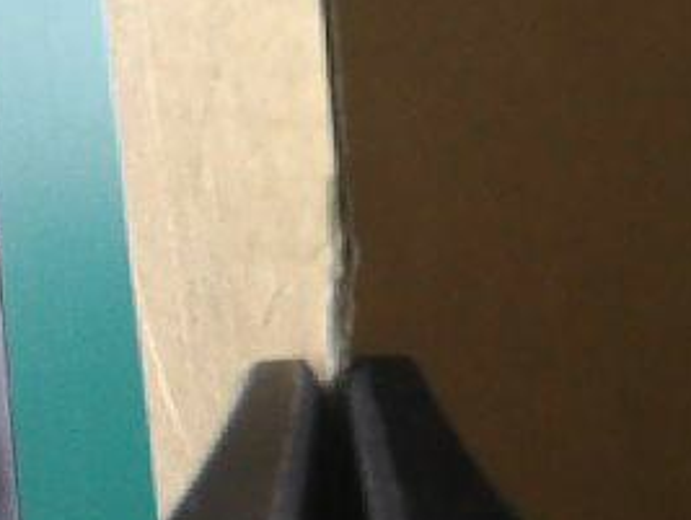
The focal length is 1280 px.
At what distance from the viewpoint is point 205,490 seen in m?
0.09

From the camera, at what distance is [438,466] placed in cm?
9.6

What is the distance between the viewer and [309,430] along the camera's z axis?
4.05 inches

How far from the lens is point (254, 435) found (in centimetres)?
10.2

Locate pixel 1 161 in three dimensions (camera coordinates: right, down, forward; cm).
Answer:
(-15.1, -4.3, 56.0)

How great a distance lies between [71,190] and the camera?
0.53 metres

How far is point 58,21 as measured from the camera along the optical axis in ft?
1.68

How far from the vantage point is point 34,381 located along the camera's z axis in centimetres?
56.8

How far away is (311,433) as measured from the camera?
0.339ft

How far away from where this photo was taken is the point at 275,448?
0.10 meters

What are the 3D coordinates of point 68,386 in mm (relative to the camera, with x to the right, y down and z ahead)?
(-118, 53, 552)
